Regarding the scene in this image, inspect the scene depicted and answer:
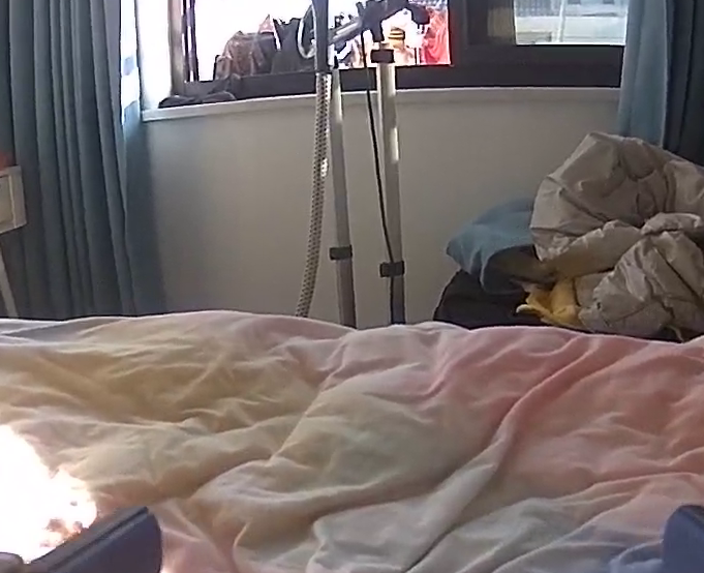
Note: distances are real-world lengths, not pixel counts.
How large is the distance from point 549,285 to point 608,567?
1.071 meters

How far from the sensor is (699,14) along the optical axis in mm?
1463

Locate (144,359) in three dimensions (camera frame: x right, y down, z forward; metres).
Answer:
(-0.177, 0.060, 0.640)

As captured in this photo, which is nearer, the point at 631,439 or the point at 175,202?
the point at 631,439

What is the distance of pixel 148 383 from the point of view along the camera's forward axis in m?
0.616

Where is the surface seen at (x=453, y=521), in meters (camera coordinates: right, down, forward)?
(0.061, 0.144, 0.457)

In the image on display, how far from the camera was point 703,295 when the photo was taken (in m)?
1.153

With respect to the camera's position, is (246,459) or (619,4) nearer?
(246,459)

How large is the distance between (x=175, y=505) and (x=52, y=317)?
174.5 cm

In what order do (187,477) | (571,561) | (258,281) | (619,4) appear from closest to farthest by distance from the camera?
(571,561), (187,477), (619,4), (258,281)

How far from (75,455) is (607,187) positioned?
1139 millimetres

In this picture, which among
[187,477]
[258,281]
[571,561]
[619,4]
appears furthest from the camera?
[258,281]

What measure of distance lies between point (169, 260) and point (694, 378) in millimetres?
1650

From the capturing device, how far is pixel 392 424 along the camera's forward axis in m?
0.550

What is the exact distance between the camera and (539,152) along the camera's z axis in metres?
1.726

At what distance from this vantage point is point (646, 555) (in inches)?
15.49

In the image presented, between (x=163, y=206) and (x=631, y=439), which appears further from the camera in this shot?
(x=163, y=206)

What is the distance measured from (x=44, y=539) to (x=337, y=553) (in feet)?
0.582

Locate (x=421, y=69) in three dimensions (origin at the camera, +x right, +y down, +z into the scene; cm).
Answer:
(16.4, -53.3, 184.5)

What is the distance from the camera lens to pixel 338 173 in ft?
5.201

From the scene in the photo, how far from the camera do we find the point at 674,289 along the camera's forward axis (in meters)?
1.167

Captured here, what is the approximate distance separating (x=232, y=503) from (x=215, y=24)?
1.867 metres

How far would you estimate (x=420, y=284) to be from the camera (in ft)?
5.869
